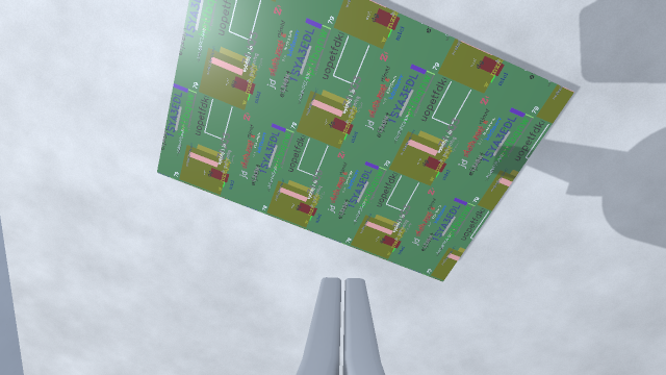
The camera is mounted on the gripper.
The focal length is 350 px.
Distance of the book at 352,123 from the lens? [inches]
8.1 inches.

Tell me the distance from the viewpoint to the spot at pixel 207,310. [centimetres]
32.7 centimetres.

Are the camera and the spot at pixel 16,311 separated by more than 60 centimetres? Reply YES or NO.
NO.

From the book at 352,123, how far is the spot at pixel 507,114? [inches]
3.4 inches.

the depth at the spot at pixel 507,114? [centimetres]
19.7 centimetres.

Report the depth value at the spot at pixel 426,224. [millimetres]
231 millimetres.

